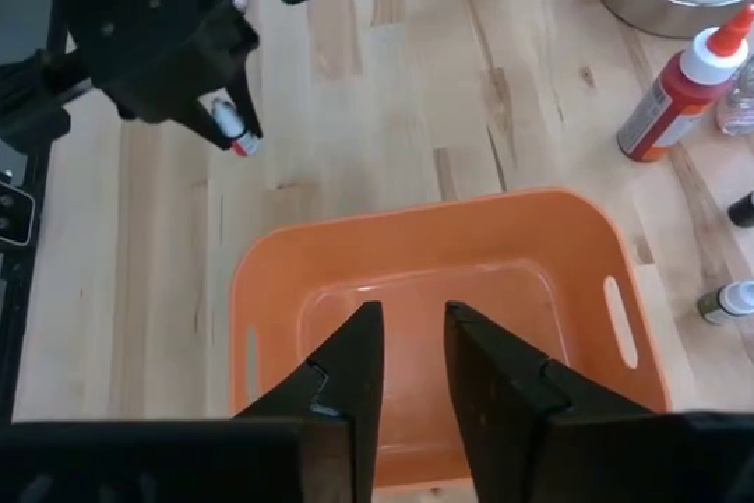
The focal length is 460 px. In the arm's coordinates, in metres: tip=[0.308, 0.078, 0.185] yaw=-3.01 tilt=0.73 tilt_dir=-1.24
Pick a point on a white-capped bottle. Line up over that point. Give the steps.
White-capped bottle: at (733, 301)
Where the gripper would land: (447, 383)
Error right in the image ≈ 0.166 m
Error up in the image ≈ 0.043 m
Image right, in the arm's axes = (cos(yaw), sin(yaw)) = (cos(-3.01), sin(-3.01)) = (-0.991, -0.131)
Image up, in the arm's axes = (-sin(yaw), cos(yaw)) = (0.131, -0.991)
Move = error right * image right + error up * image up = 0.166 * (-0.991, -0.131) + 0.043 * (0.131, -0.991) = (-0.159, -0.064) m
Target = tip + move = (0.308, 0.078) + (-0.159, -0.064) = (0.149, 0.014) m
Distance to move = sqrt((-0.159)^2 + (-0.064)^2) = 0.171 m
Lined up before moving (within 0.02 m)? 0.171 >= 0.02, so no
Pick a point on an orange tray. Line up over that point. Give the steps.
Orange tray: at (515, 252)
Where the gripper would land: (447, 383)
Error right in the image ≈ 0.048 m
Error up in the image ≈ 0.081 m
Image right, in the arm's axes = (cos(yaw), sin(yaw)) = (cos(-3.01), sin(-3.01)) = (-0.991, -0.131)
Image up, in the arm's axes = (-sin(yaw), cos(yaw)) = (0.131, -0.991)
Move = error right * image right + error up * image up = 0.048 * (-0.991, -0.131) + 0.081 * (0.131, -0.991) = (-0.037, -0.087) m
Target = tip + move = (0.308, 0.078) + (-0.037, -0.087) = (0.271, -0.009) m
Distance to move = sqrt((-0.037)^2 + (-0.087)^2) = 0.095 m
Lined up before moving (within 0.02 m)? 0.095 >= 0.02, so no
